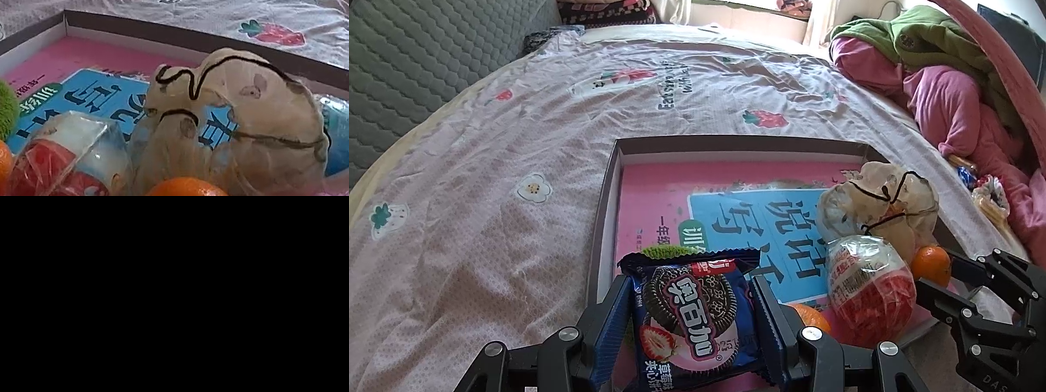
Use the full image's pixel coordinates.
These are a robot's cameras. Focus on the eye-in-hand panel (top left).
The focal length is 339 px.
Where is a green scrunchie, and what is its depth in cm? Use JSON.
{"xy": [6, 110], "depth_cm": 19.9}
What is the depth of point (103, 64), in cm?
28.8
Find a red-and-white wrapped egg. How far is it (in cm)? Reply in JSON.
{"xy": [66, 182], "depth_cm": 12.0}
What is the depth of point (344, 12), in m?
0.46
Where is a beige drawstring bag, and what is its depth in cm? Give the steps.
Location: (248, 116)
Endpoints: (140, 121), (327, 138)
Size in the image = √((327 − 140)² + (138 − 121)²) = 188 px
True size ≈ 8.0 cm
Depth = focal length × true size / size in the image = 339 × 8.0 / 188 = 14.4 cm
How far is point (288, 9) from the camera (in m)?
0.43
